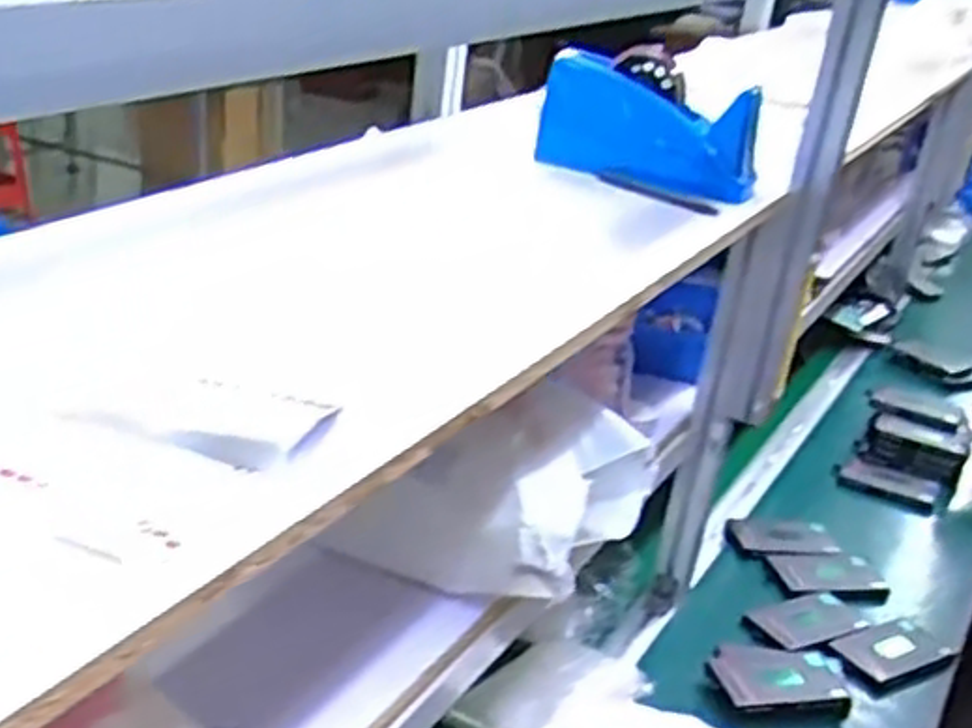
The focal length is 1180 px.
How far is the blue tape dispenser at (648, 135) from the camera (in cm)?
109.9
